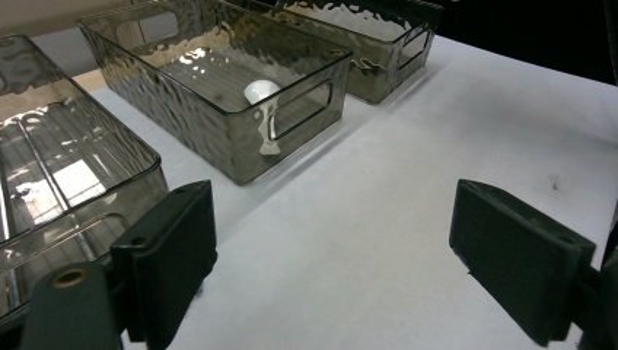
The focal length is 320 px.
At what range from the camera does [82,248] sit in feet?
0.57

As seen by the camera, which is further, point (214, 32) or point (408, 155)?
point (214, 32)

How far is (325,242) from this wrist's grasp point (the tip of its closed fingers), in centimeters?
13.4

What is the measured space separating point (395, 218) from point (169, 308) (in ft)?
0.71

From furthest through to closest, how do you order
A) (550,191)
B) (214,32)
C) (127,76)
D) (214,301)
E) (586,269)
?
(214,32) → (127,76) → (550,191) → (214,301) → (586,269)

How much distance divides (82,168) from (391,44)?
0.32m

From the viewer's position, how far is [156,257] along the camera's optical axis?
0.204 feet

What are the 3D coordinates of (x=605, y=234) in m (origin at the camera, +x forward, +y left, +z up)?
(0.255, -0.241, -0.048)

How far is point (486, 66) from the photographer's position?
0.47 meters

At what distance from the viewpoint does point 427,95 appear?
39.8cm

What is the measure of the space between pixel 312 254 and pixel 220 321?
75 mm

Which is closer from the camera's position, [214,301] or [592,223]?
[214,301]

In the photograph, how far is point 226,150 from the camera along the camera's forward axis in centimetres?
25.3

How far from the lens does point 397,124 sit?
0.35 m

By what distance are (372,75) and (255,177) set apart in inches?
7.07

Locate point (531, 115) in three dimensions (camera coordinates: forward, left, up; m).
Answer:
(0.376, -0.266, 0.071)

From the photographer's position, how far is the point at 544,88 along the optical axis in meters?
0.42

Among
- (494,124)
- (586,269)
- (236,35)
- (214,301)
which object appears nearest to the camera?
(586,269)

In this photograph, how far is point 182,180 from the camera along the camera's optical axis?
0.28m

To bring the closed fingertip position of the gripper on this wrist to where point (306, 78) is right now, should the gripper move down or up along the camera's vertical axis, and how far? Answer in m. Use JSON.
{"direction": "up", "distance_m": 0.088}

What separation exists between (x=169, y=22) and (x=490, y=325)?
0.47m

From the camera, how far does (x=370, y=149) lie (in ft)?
1.05

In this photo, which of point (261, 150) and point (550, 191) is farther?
point (550, 191)

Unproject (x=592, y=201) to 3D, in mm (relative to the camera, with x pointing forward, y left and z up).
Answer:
(280, -253, -24)

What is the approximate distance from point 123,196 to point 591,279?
0.645 ft

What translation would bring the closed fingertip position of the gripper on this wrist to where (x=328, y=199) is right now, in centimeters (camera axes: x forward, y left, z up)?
(15.7, -0.7, -1.3)

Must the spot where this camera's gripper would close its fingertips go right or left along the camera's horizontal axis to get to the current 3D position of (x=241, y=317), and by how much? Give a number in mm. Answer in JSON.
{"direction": "left", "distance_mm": 52}
